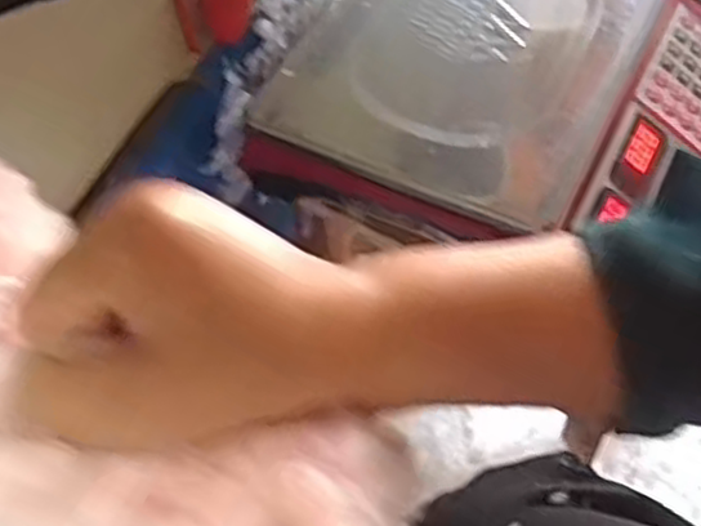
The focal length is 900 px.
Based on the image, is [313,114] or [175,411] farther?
[313,114]

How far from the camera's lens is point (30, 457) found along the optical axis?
0.848 ft

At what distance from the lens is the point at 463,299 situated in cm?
28.8

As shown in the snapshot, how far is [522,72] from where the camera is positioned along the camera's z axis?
62.4 cm

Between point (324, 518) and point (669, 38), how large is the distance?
555 mm

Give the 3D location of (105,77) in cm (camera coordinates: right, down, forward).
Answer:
(-16.0, -12.3, 62.0)

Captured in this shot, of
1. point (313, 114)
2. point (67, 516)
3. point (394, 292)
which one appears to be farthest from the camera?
point (313, 114)

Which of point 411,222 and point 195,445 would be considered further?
point 411,222

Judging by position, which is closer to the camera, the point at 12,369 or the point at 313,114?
the point at 12,369

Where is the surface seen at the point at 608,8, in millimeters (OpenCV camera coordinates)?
(193, -192, 649)

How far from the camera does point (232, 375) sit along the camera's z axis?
0.262m

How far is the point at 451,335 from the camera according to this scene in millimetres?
286

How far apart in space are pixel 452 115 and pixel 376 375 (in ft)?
1.190

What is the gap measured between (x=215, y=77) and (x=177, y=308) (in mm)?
396

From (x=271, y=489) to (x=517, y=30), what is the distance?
47.8 cm

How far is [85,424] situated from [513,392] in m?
0.129

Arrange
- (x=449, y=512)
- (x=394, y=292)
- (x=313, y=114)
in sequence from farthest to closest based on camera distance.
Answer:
(x=313, y=114) > (x=449, y=512) > (x=394, y=292)

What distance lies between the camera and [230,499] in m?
0.256

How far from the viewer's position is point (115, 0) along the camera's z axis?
1.978 feet

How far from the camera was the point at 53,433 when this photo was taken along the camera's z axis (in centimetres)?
26.0

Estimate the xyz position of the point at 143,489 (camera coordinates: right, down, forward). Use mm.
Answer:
(-55, 62, 259)

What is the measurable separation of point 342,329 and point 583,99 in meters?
0.406

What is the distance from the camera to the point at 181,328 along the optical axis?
0.261 m
